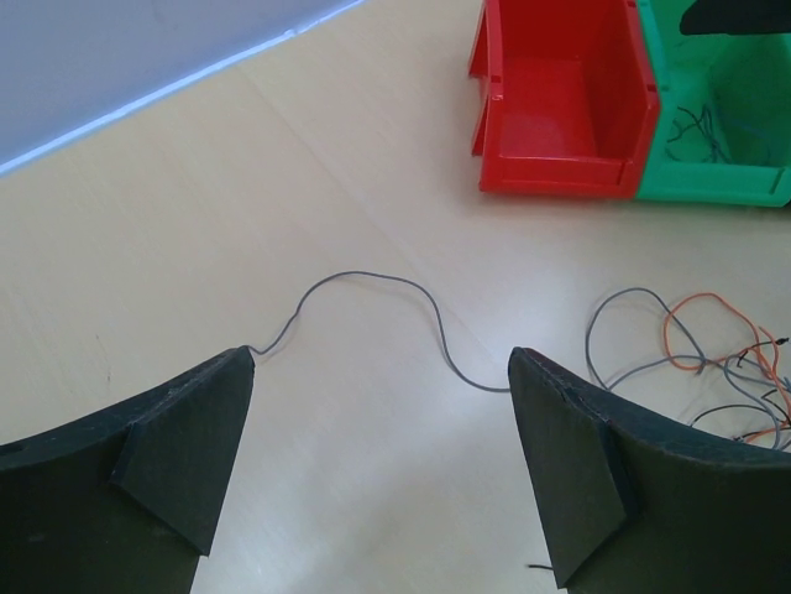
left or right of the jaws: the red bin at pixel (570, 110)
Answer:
Looks like right.
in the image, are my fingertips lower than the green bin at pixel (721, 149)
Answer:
Yes.
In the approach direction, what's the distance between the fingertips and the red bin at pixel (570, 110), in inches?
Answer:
Approximately 12.5 inches.
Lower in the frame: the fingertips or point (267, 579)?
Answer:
In the frame, point (267, 579) appears lower than the fingertips.
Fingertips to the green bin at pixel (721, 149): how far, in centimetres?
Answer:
About 42.0 centimetres from the green bin at pixel (721, 149).
